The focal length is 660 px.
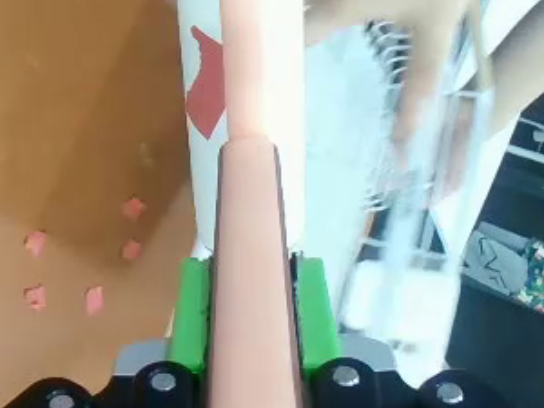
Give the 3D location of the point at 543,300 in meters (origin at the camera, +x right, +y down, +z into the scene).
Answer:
(1.263, 0.472, 2.894)

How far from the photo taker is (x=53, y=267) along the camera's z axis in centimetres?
58.0

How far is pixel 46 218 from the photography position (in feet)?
1.817

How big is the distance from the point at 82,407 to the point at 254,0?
101 mm

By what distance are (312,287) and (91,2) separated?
437mm

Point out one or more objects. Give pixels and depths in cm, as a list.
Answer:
- scraps (95, 300): 64.2 cm

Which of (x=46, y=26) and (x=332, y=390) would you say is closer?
(x=332, y=390)

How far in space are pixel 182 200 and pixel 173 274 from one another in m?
0.091

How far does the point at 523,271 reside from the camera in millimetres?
2989

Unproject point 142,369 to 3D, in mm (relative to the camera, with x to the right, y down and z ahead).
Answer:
(-24, 32, 121)

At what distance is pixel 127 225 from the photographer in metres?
0.644

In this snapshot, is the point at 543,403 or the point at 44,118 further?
the point at 543,403

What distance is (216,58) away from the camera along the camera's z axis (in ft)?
0.605

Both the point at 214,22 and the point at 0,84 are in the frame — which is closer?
the point at 214,22

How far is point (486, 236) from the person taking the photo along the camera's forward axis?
124.74 inches

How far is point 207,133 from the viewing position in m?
0.204

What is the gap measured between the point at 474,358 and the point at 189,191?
13.502ft

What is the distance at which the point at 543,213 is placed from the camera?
463.4cm
